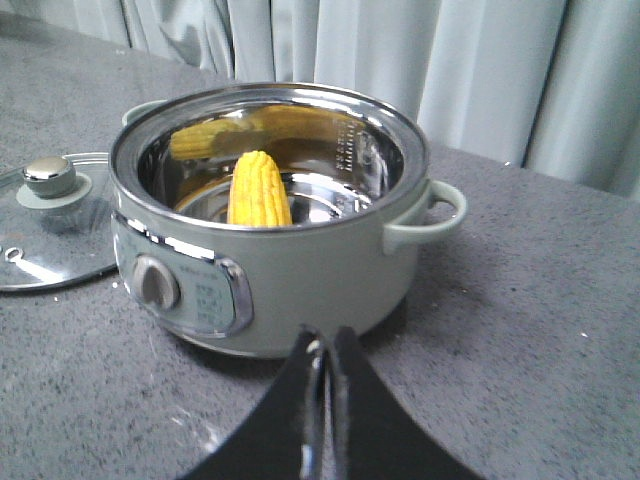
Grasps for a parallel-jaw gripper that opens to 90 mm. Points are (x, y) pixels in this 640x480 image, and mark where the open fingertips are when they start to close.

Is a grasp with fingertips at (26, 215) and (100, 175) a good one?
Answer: Yes

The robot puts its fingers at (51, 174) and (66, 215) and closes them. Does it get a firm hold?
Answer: Yes

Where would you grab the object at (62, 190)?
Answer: [[18, 185], [93, 197]]

